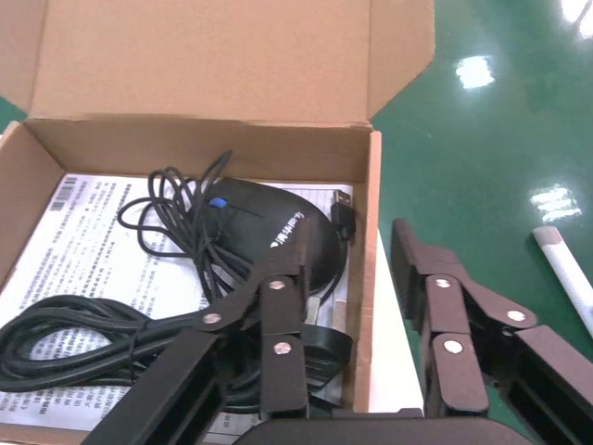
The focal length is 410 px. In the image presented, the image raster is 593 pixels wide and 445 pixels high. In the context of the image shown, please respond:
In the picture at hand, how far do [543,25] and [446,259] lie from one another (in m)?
1.509

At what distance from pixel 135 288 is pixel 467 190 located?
35.43 inches

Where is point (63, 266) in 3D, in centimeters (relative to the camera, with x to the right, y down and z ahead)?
(-14.7, 2.8, 26.8)

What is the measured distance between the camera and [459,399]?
0.238 feet

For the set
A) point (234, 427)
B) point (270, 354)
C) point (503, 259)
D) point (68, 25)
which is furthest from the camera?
point (503, 259)

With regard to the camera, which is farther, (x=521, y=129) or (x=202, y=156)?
(x=521, y=129)

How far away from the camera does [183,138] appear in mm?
269

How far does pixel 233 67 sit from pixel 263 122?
0.136 feet

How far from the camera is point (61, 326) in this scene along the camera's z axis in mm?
236

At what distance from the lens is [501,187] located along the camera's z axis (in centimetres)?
97.1

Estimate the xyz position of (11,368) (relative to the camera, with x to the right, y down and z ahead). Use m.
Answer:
(-0.144, 0.074, 0.216)

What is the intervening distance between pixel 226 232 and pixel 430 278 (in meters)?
0.151

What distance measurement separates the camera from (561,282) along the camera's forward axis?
0.837 metres

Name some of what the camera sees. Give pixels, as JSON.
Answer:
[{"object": "mouse", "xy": [279, 233]}]

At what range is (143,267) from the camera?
263 millimetres

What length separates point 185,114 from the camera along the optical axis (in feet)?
0.839

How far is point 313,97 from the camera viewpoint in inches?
9.79

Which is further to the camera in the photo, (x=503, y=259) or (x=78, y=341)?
(x=503, y=259)
